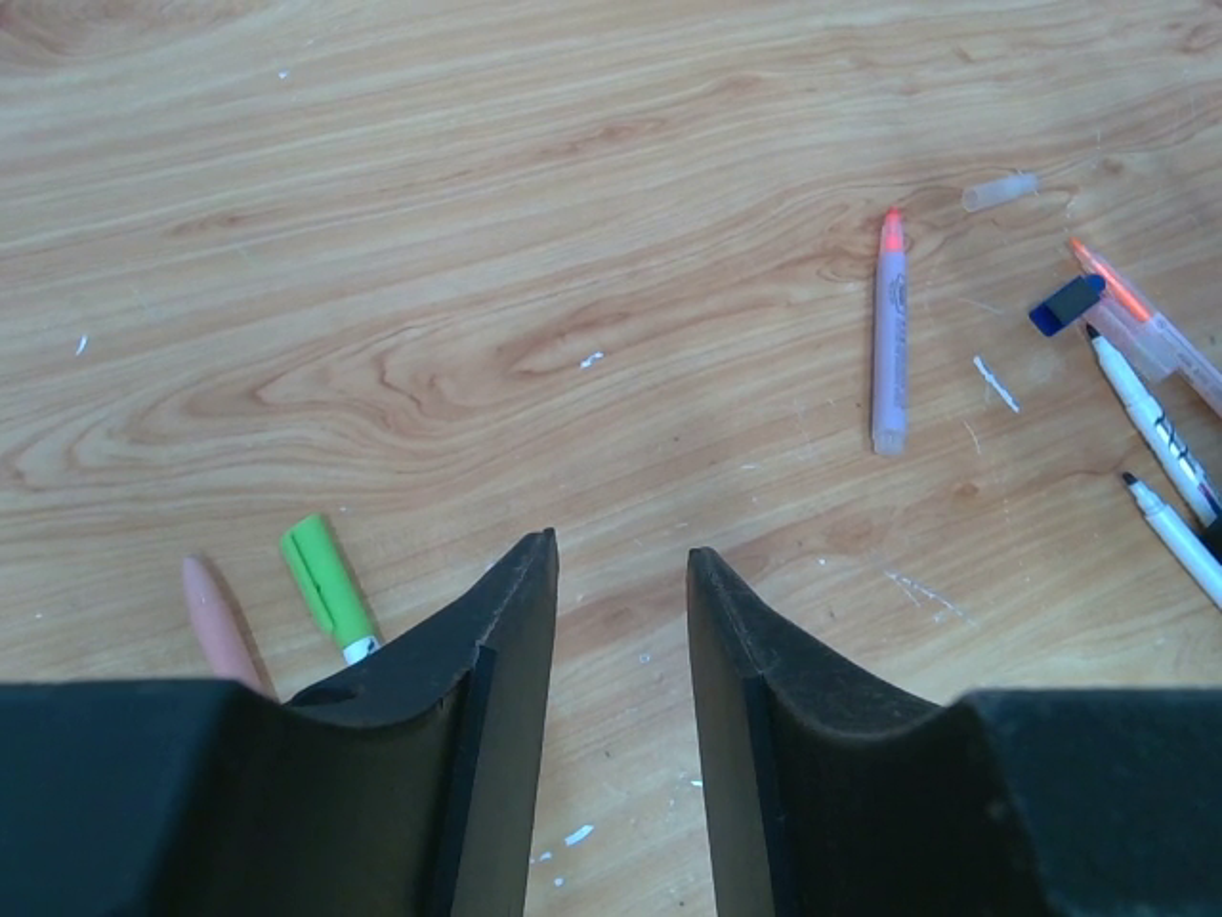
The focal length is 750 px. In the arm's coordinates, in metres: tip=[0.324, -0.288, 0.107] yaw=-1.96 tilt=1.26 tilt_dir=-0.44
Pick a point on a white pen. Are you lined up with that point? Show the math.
White pen: at (1165, 520)
Going straight down, the gripper lands at: (578, 630)
Gap right in the picture ≈ 0.212 m
Gap up in the picture ≈ 0.047 m
Picture right, in the arm's axes = (cos(yaw), sin(yaw)) = (cos(-1.96), sin(-1.96)) = (-0.379, -0.925)
Picture up, in the arm's axes = (-sin(yaw), cos(yaw)) = (0.925, -0.379)
Move = gap right · picture right + gap up · picture up = 0.212 · (-0.379, -0.925) + 0.047 · (0.925, -0.379) = (-0.037, -0.214) m
Target = tip + move = (0.324, -0.288) + (-0.037, -0.214) = (0.287, -0.502) m
Length of the move = √((-0.037)² + (-0.214)²) = 0.217 m
Lined up (within 0.02 m)? 0.217 ≥ 0.02, so no
